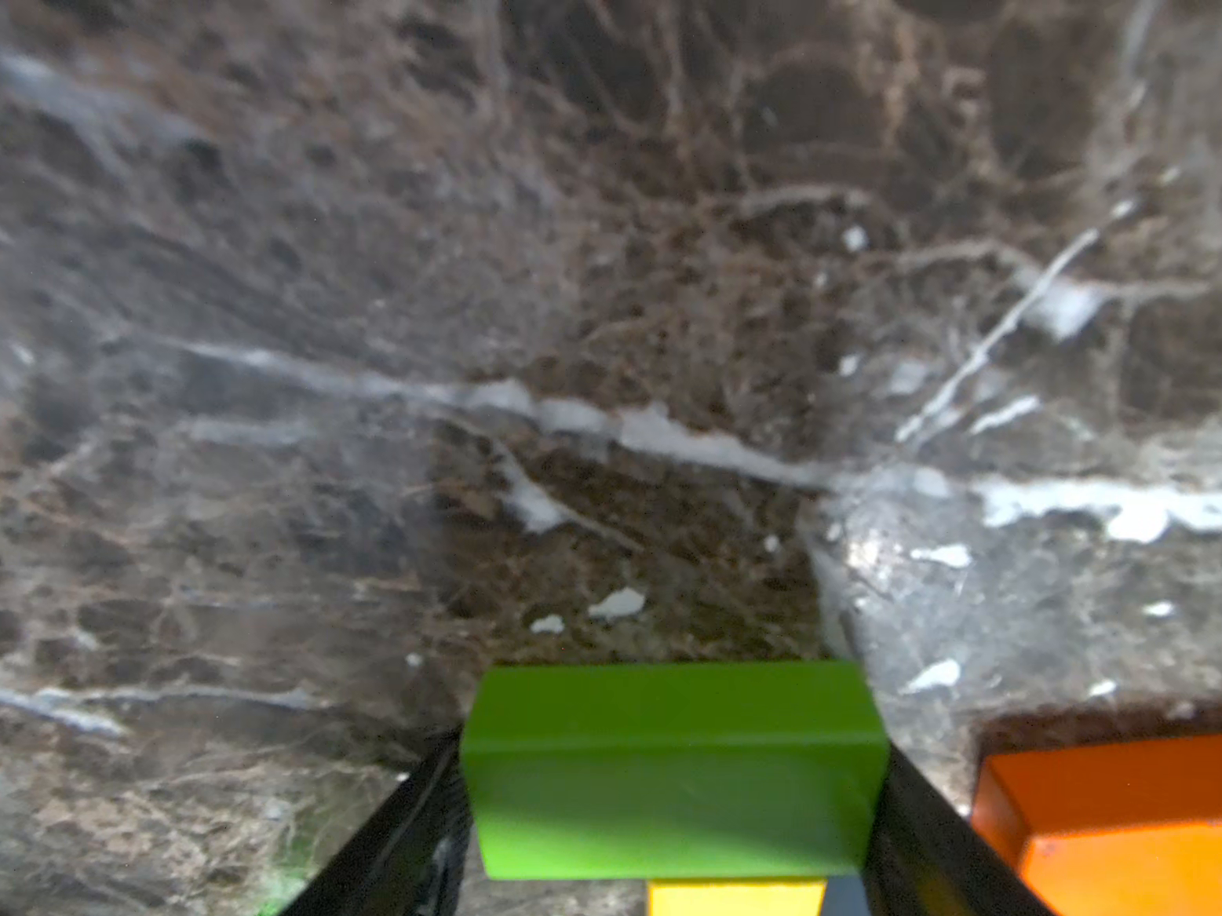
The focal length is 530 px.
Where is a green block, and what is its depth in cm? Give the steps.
Position in the image: (636, 770)
Edge pixels: (465, 776), (885, 767)
Span in the image = √((885 - 465)² + (776 - 767)²) = 420 px
Physical span ≈ 5.9 cm
Depth = focal length · physical span / span in the image = 530 · 5.9 / 420 = 7.4 cm
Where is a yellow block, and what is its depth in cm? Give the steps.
Position in the image: (731, 910)
Edge pixels: (649, 910), (819, 910)
Span in the image = 819 - 649 = 170 px
Physical span ≈ 2.8 cm
Depth = focal length · physical span / span in the image = 530 · 2.8 / 170 = 8.7 cm
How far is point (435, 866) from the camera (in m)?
0.082
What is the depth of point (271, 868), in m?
0.106
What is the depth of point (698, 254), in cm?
6.1
